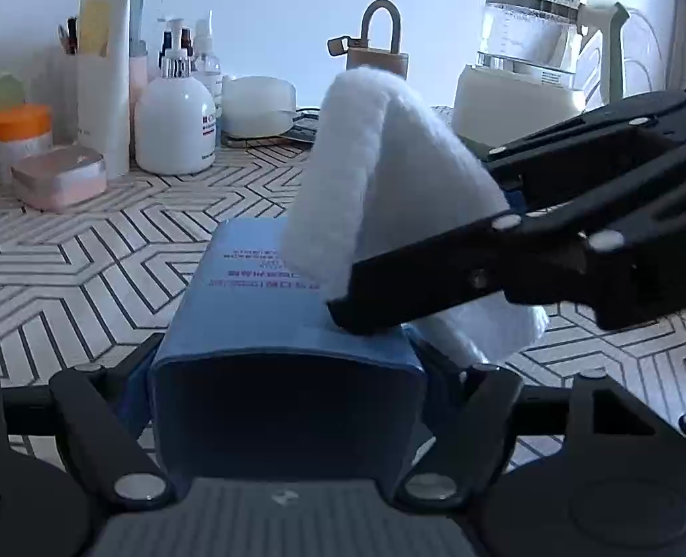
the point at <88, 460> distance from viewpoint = 6.6cm
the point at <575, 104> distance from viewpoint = 49.8cm
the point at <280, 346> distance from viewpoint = 11.7cm
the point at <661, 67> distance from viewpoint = 170.6cm
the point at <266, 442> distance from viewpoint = 12.4cm
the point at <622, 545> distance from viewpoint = 4.7cm
